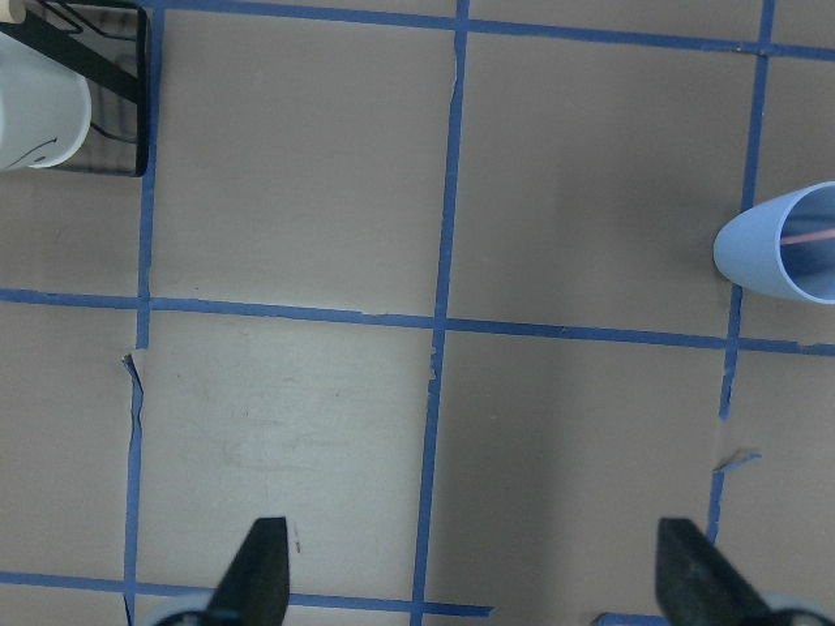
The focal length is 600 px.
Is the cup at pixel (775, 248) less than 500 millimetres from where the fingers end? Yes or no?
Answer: yes
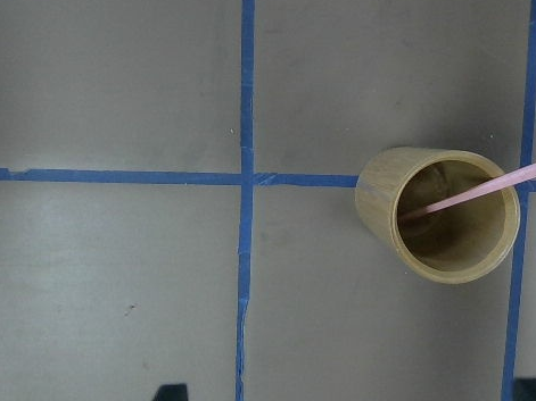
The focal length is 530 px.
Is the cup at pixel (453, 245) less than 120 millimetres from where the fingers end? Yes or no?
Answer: no
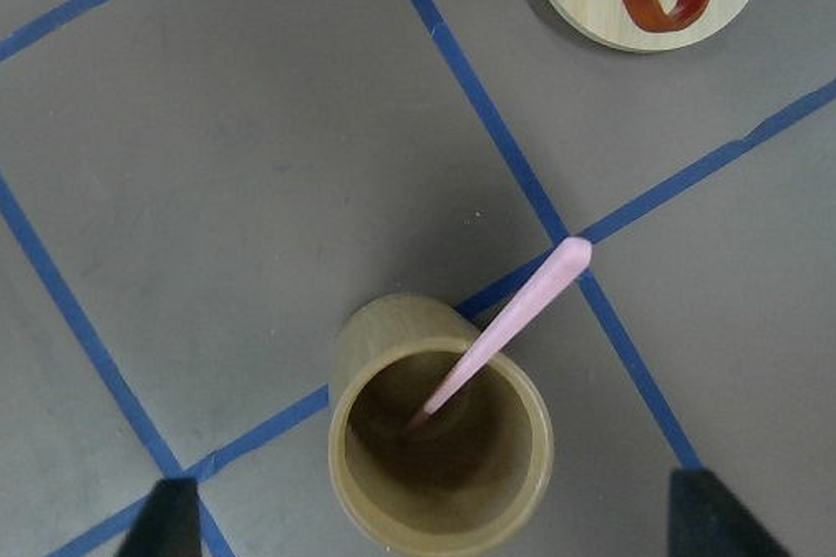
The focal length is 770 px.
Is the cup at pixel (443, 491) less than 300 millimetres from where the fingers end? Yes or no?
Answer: yes
